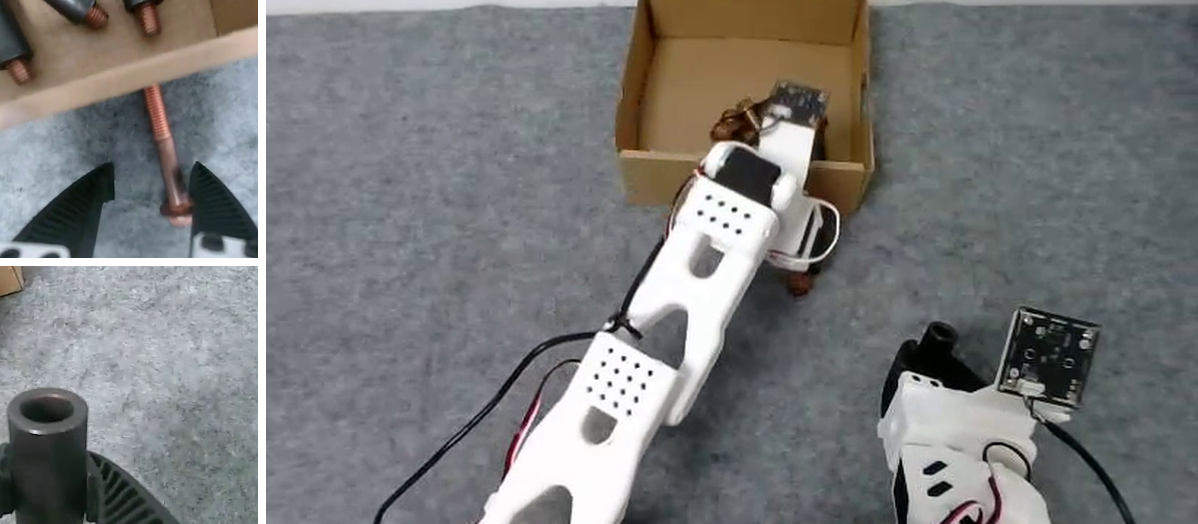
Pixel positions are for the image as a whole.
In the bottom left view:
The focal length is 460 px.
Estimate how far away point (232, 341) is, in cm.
25.5
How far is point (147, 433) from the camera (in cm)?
23.9
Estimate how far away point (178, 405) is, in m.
0.24
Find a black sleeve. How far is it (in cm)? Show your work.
Pixel: (48, 445)
Edges: (8, 465), (86, 465)
Size in pixels = 86 - 8 = 78 px
Real size ~ 2.0 cm
Distance = focal length * real size / size in pixels = 460 * 2.0 / 78 = 11.8 cm
